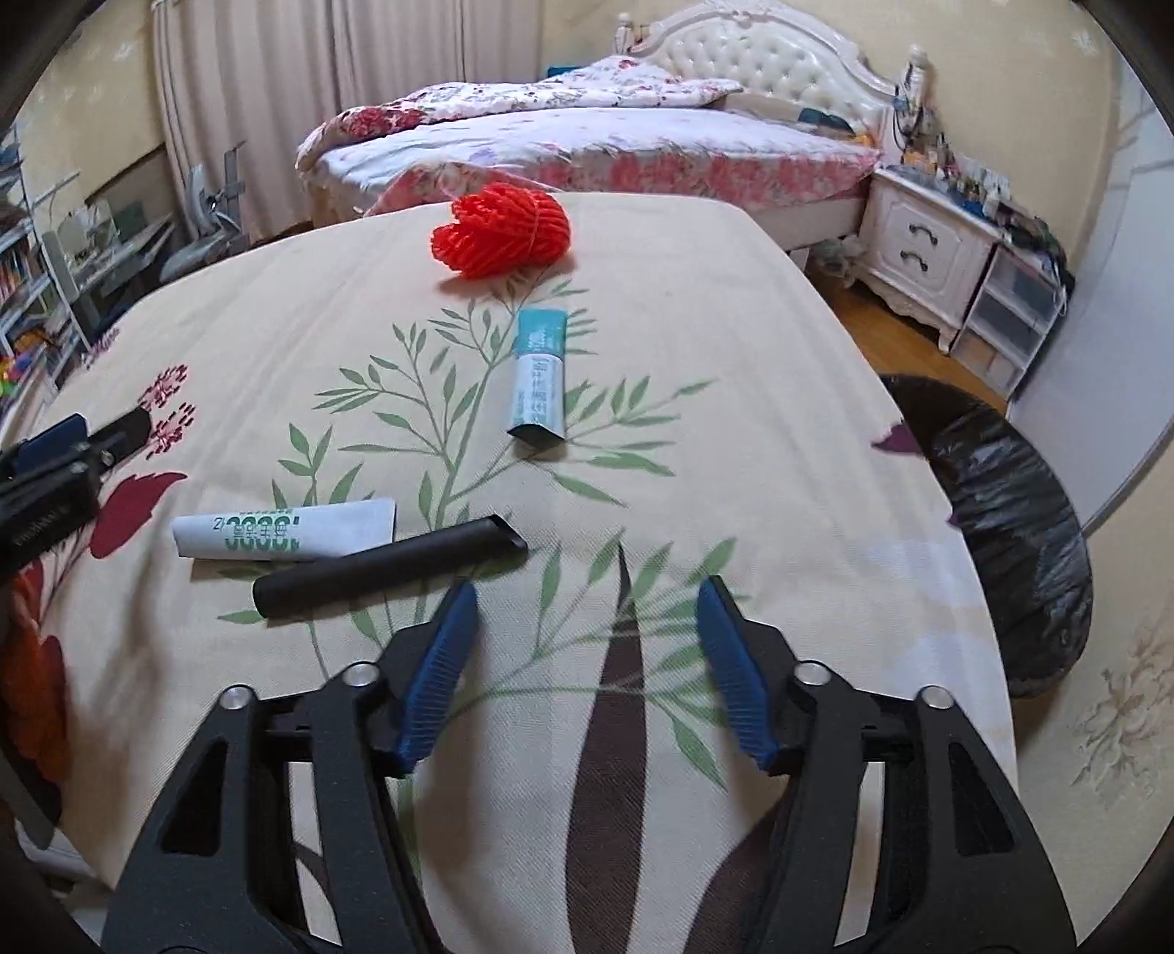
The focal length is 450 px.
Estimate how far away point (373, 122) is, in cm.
89.6
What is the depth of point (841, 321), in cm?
139.3
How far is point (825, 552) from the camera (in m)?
0.133
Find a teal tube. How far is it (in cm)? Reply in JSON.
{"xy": [539, 378], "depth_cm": 17.1}
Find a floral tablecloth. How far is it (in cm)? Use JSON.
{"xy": [734, 382], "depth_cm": 18.5}
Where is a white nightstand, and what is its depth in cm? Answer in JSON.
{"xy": [924, 249], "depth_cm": 117.8}
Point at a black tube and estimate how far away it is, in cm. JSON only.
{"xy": [388, 567], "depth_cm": 12.4}
